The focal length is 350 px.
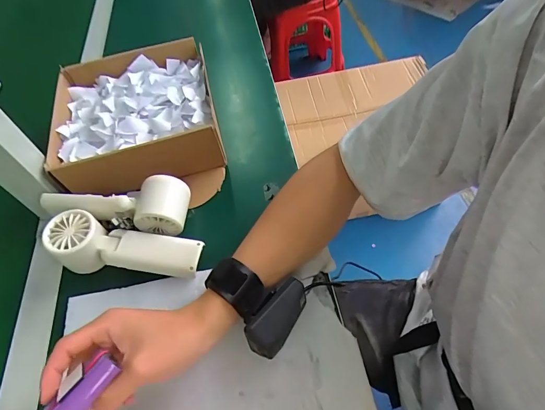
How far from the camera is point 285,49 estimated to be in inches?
53.61

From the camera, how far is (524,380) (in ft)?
0.74

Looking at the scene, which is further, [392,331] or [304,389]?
[392,331]

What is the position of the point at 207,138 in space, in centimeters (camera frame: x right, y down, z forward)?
(-7.7, -7.9, 41.7)

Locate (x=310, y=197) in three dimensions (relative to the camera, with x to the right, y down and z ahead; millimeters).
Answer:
(38, -7, 345)

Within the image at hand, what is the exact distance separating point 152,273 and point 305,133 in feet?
2.61

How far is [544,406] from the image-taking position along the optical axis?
216mm

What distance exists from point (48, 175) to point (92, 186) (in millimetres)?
47

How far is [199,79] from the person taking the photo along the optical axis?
1.609 ft

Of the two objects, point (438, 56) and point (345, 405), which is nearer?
point (345, 405)

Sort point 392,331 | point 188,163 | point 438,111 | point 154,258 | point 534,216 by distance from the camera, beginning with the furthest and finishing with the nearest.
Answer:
point 392,331, point 188,163, point 154,258, point 438,111, point 534,216

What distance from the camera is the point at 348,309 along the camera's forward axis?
1.843ft

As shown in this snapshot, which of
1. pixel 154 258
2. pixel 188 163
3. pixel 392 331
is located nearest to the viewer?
pixel 154 258

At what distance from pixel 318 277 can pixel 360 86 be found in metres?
0.95

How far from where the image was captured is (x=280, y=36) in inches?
50.66

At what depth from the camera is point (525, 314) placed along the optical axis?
0.22m

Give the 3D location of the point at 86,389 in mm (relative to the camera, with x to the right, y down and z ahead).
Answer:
(-131, 130, 247)

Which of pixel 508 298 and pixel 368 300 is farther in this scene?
pixel 368 300

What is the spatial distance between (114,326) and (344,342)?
201 millimetres

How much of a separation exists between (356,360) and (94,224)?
298 mm

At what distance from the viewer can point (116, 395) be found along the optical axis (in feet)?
0.84

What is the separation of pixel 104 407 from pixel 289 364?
0.500 ft

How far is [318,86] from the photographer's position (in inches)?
45.56
